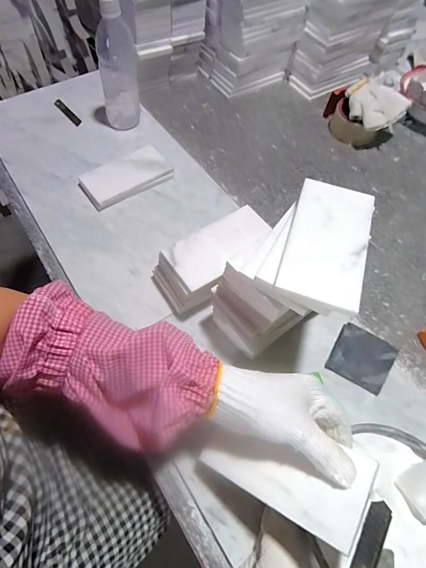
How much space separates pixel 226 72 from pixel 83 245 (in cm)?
52.2

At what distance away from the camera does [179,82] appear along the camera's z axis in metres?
0.803

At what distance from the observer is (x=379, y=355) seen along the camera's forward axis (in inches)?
18.61

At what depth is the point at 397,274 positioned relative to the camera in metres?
0.588

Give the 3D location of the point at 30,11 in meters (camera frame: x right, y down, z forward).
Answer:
(-0.763, -1.122, 1.374)

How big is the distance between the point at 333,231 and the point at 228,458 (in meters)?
0.250

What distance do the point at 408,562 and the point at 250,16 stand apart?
0.863 m

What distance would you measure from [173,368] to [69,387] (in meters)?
0.099

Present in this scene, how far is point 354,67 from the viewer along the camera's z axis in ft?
2.728

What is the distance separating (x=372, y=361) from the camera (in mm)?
469

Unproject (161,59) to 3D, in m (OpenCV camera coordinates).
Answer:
(-0.115, -0.475, 0.735)

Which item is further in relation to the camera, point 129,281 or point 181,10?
point 181,10

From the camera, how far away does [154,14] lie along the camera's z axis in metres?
0.661

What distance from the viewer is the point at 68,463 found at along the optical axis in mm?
413

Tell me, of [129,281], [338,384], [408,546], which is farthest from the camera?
[129,281]

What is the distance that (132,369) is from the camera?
30.3 centimetres

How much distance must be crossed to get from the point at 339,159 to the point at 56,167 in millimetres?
541

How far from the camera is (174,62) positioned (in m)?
0.757

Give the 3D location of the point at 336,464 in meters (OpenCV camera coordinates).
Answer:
(0.099, 0.151, 0.299)

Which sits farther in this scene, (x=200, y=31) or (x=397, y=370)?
(x=200, y=31)

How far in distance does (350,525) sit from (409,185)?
0.611 meters

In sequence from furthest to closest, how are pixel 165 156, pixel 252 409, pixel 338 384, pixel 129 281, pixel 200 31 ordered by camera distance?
pixel 200 31, pixel 165 156, pixel 129 281, pixel 338 384, pixel 252 409

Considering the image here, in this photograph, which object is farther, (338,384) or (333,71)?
(333,71)
